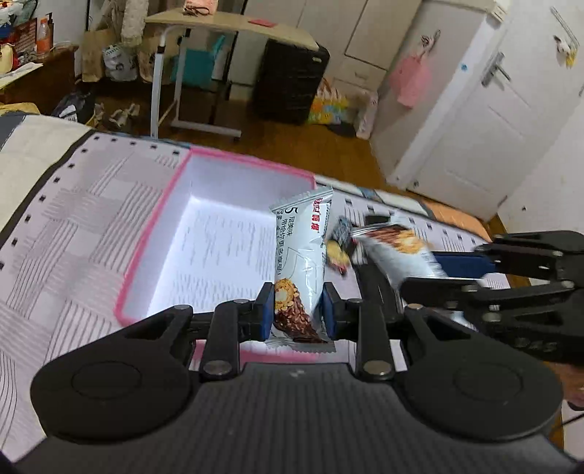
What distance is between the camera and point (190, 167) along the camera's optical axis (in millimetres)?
409

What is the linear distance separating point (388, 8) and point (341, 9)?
1.040ft

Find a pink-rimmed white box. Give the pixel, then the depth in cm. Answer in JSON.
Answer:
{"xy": [153, 240], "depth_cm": 30.0}

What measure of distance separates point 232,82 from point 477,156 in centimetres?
158.6

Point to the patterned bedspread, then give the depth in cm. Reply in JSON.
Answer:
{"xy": [73, 233], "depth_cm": 33.0}

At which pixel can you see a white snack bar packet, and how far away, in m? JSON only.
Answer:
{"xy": [300, 255], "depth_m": 0.141}

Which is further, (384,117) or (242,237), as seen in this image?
(384,117)

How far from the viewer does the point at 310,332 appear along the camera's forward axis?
0.128 m

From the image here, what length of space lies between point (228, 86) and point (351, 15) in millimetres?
904

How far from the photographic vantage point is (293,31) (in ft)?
2.762

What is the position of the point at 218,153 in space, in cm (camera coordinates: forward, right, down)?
(40.8, -12.1, -11.3)

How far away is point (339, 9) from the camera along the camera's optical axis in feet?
4.073

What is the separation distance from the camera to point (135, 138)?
20.37 inches

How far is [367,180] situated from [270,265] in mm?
1217

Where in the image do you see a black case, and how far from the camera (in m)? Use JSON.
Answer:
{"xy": [288, 80], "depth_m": 1.397}

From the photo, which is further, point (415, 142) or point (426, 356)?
point (415, 142)

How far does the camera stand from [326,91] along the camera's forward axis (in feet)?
5.364

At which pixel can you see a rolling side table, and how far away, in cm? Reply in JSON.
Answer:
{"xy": [226, 26], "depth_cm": 66.7}

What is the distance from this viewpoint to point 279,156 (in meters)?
1.384

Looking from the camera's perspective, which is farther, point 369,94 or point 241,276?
point 369,94

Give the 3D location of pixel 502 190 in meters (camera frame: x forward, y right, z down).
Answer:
(1.516, 1.466, -0.243)

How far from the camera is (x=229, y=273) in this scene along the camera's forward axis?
39.5 cm
